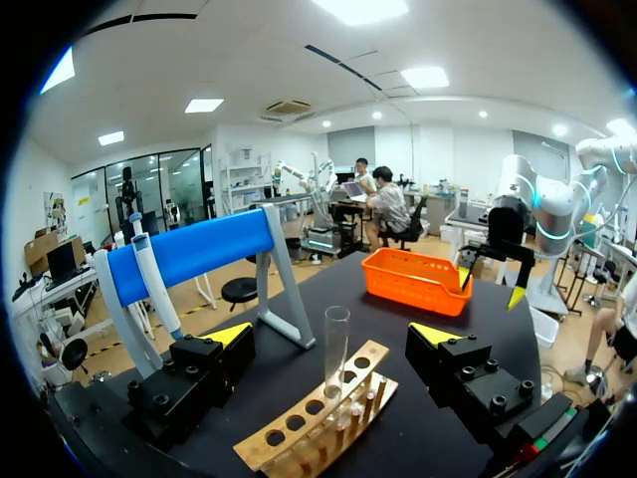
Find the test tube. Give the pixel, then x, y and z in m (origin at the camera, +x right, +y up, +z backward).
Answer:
(337, 349), at (0.009, -0.090, -0.175)

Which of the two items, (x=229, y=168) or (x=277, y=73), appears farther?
(x=229, y=168)

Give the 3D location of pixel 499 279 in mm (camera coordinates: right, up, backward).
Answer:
(1482, -266, -1383)

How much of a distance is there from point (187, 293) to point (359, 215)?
259.2 centimetres

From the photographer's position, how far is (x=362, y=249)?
3088mm

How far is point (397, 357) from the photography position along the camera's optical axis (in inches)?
13.66

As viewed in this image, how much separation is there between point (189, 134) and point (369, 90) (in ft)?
14.127

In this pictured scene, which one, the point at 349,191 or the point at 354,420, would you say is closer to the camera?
the point at 354,420

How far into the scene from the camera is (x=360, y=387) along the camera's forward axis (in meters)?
0.277

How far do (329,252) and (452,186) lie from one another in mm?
2724

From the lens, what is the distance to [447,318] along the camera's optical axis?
1.419ft

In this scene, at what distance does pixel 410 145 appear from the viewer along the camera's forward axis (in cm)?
464.4

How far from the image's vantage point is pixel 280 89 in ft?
8.496

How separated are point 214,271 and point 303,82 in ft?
9.940

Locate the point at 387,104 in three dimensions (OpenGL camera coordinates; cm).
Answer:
(111.6, 272.9, -319.6)

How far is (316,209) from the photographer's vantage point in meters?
3.068

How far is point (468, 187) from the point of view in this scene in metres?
4.031
